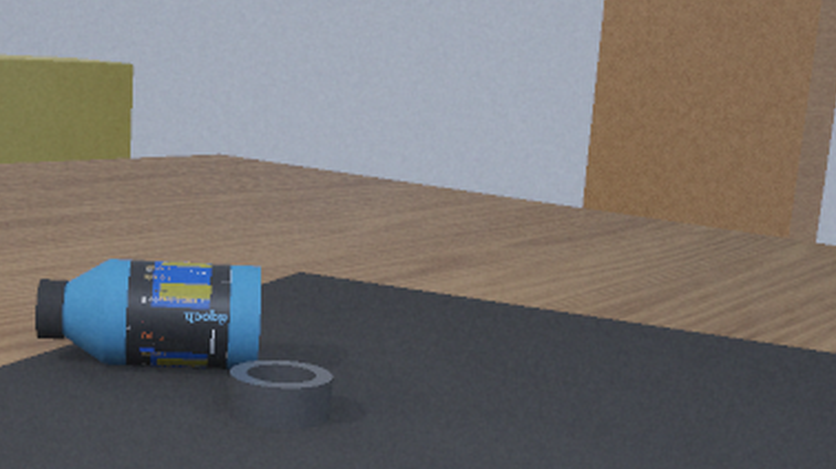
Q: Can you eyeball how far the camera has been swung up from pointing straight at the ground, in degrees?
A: 82
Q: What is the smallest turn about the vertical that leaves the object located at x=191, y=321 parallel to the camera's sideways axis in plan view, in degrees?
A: 9
